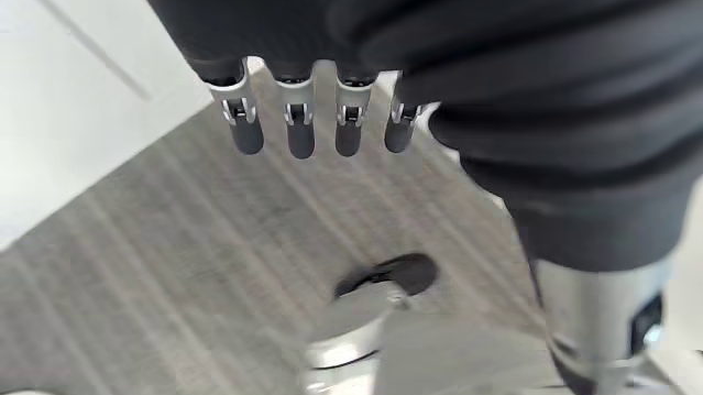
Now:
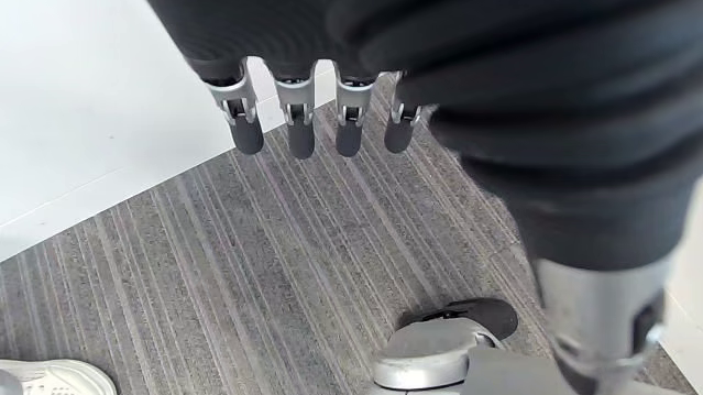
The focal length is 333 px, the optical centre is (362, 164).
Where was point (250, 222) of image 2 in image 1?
[176, 227]
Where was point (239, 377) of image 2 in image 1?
[191, 375]
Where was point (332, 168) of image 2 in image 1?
[252, 159]
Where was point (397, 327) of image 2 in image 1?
[334, 297]
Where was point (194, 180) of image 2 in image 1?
[108, 196]
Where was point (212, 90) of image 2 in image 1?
on the gripper
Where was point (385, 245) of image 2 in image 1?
[313, 224]
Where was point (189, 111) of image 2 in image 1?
[81, 128]
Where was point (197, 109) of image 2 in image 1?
[89, 124]
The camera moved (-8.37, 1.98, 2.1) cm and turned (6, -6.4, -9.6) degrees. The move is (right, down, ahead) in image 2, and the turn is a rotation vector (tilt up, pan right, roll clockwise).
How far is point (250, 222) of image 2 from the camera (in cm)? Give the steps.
Same point in image 1: (176, 227)
Lens distortion: small
Corrected for the turn = (176, 227) rotated by (-6, 6.4, 9.6) degrees = (209, 231)
Parallax in x = 209 - 250 = -41 px
Pixels from centre = 209 - 362 = -153 px
Depth = (focal length × move right - pixels from centre × move ahead) / parallax = (333 × (-8.37) - (-153) × 2.1) / (-41) = (-2787.21 - (-321.3)) / (-41) = -2465.91 / (-41) = 60.1 cm
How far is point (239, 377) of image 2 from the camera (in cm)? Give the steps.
Same point in image 1: (191, 375)
Lens distortion: small
Corrected for the turn = (191, 375) rotated by (-6, 6.4, 9.6) degrees = (190, 383)
Parallax in x = 190 - 239 = -49 px
Pixels from centre = 190 - 362 = -172 px
Depth = (focal length × move right - pixels from centre × move ahead) / parallax = (333 × (-8.37) - (-172) × 2.1) / (-49) = (-2787.21 - (-361.2)) / (-49) = -2426.01 / (-49) = 49.5 cm
